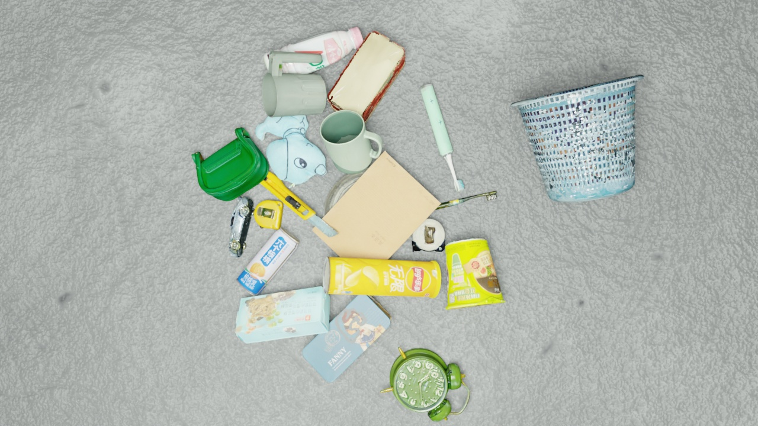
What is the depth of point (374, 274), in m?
0.977
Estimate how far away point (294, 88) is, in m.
0.995
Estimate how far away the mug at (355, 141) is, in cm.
103.0
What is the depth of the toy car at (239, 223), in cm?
106.8
